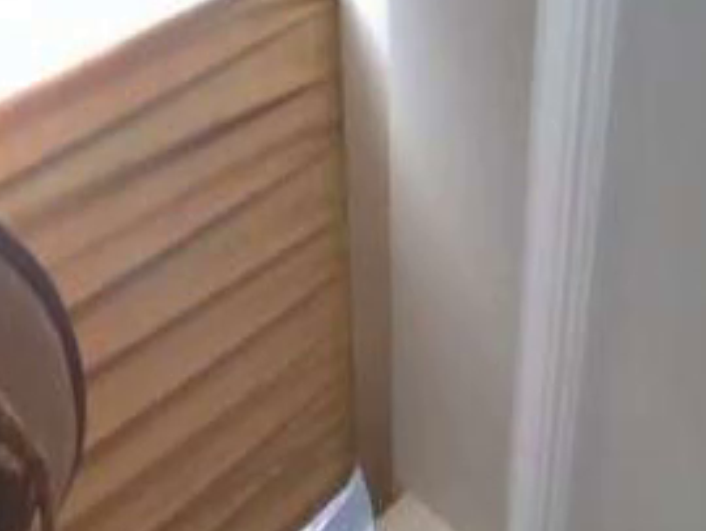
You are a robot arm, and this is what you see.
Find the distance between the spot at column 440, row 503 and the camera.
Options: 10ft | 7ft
10ft
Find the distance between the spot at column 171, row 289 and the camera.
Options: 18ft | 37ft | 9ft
9ft
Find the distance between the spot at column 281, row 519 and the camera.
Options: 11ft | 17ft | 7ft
11ft
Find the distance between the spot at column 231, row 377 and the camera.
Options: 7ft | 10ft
10ft
